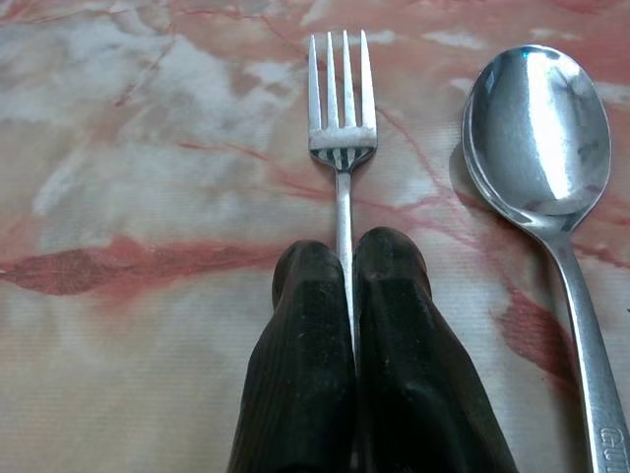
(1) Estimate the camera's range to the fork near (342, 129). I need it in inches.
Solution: 5.5 inches
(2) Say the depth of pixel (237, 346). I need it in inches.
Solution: 4.3 inches
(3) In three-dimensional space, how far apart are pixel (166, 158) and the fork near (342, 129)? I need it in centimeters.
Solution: 6.5 centimeters
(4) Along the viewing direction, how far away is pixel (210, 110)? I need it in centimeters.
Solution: 15.8 centimeters
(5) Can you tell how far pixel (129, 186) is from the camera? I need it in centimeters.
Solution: 14.3 centimeters
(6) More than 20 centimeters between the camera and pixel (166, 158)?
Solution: No
